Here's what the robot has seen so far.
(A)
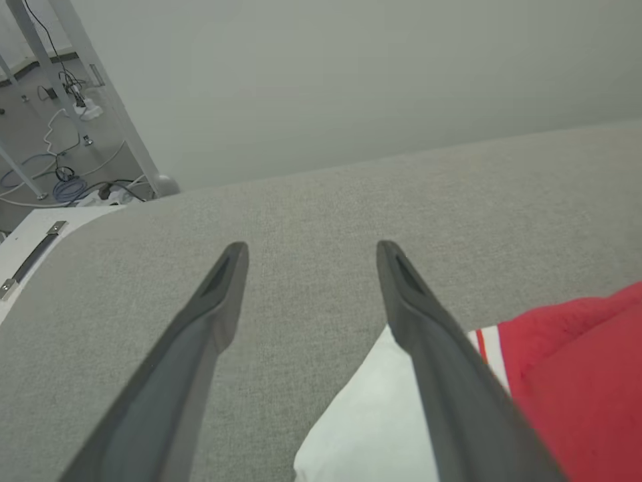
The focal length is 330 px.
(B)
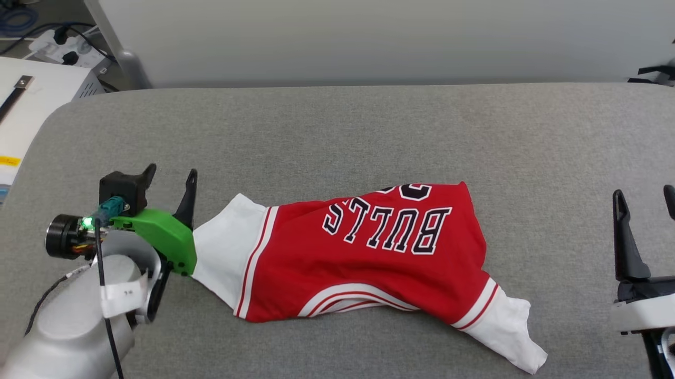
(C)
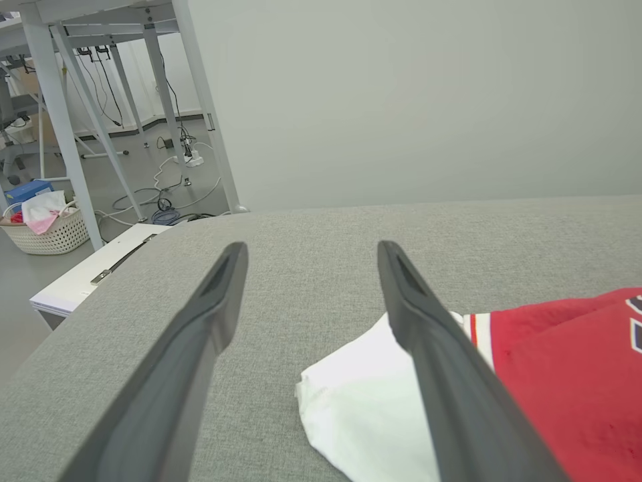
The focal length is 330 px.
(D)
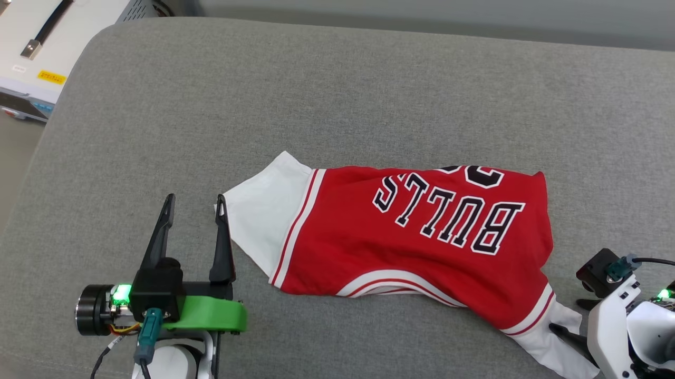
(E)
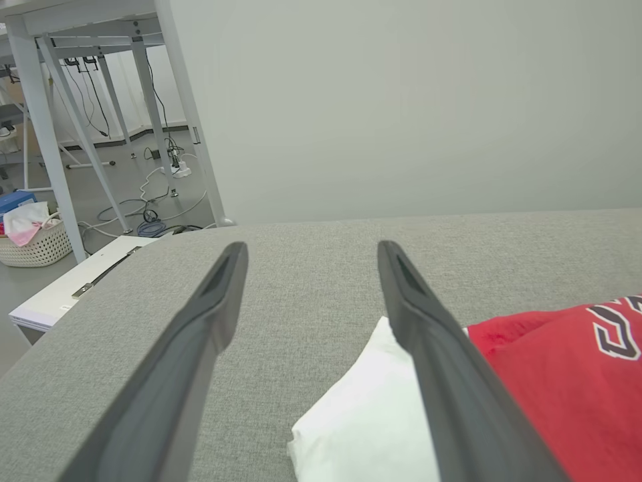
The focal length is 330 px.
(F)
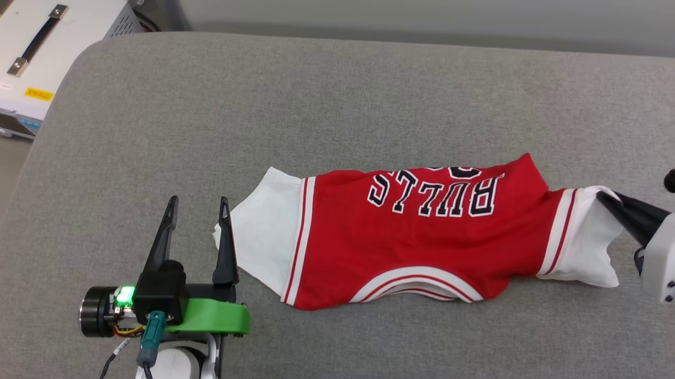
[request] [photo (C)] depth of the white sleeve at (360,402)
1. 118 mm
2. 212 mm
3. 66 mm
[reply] 2
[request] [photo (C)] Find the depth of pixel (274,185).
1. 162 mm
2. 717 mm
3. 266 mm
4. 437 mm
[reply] 2
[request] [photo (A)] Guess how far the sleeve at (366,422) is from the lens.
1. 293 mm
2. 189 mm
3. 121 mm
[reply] 2
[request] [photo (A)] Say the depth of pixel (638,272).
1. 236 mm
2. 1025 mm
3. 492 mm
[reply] 1
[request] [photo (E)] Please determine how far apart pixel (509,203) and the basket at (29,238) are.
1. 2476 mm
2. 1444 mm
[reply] 2
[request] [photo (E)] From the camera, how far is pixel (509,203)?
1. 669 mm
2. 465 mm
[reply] 1
